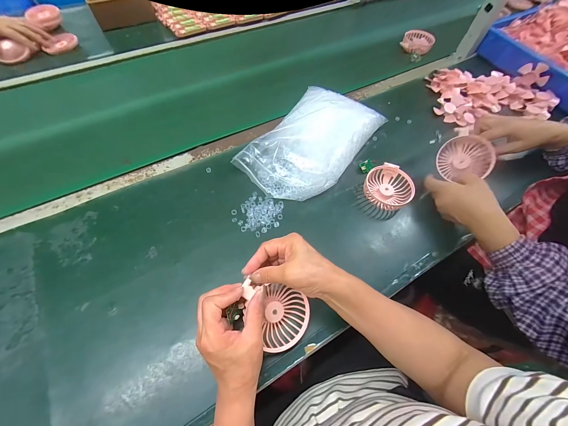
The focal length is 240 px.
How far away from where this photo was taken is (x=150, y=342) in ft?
1.08

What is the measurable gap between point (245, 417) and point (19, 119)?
0.79 m

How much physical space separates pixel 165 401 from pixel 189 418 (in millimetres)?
37

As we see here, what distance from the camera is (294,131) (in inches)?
19.29

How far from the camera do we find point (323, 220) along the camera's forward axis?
1.455ft

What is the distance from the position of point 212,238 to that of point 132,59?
61.1cm

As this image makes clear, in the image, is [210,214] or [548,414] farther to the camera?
[210,214]

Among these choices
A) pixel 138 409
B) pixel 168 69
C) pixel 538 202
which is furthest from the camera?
pixel 168 69

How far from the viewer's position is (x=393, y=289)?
38.3 cm

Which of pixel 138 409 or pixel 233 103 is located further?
pixel 233 103

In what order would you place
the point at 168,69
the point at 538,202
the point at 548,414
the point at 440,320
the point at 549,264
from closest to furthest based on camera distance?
1. the point at 548,414
2. the point at 549,264
3. the point at 538,202
4. the point at 440,320
5. the point at 168,69

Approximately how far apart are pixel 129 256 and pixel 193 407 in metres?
0.23

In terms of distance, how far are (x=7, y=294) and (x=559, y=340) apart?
78.0 centimetres

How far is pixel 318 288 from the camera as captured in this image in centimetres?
28.3

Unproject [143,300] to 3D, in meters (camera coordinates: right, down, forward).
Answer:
(-0.208, 0.130, 0.356)

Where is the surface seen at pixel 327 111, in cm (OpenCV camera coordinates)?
(8.9, -20.4, 48.8)

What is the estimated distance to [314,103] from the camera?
51.0 centimetres

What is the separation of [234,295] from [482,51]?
1047mm

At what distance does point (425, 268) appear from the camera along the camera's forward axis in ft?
1.34

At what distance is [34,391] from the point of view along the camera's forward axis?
298 mm

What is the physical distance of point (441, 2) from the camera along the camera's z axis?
3.145 ft

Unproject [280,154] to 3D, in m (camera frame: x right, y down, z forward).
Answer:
(-0.007, -0.121, 0.497)

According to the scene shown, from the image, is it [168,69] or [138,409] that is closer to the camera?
[138,409]
